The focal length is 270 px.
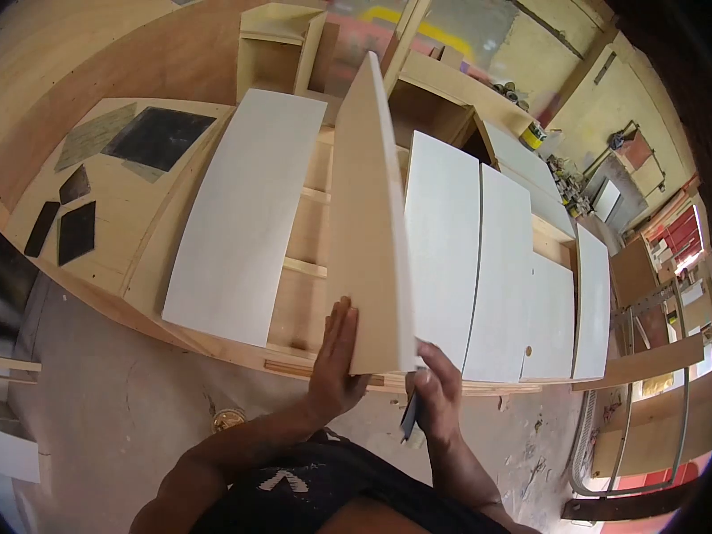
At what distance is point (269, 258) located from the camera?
568 mm

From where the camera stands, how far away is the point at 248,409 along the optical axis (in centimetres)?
108.6

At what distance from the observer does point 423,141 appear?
2.437 ft

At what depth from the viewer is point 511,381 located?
26.66 inches

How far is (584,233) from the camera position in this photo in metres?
0.884

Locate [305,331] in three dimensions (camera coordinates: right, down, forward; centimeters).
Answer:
(-11.5, 14.9, 60.9)

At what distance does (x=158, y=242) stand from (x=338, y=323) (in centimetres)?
38.6

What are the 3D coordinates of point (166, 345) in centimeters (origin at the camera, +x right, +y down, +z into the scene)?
(-89.8, 38.5, 104.1)

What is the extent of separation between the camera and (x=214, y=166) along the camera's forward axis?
1.824ft

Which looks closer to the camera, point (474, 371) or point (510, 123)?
point (474, 371)

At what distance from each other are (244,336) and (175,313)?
15.5cm

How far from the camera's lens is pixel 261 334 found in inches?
20.95

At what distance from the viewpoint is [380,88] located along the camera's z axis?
42.4cm

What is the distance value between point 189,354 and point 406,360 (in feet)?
4.071

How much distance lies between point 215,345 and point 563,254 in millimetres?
1596

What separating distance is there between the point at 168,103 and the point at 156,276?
55.3cm

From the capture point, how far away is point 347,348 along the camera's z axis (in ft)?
1.111

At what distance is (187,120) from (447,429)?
855 millimetres

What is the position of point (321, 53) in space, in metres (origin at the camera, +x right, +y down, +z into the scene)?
(-0.272, -1.875, 1.849)
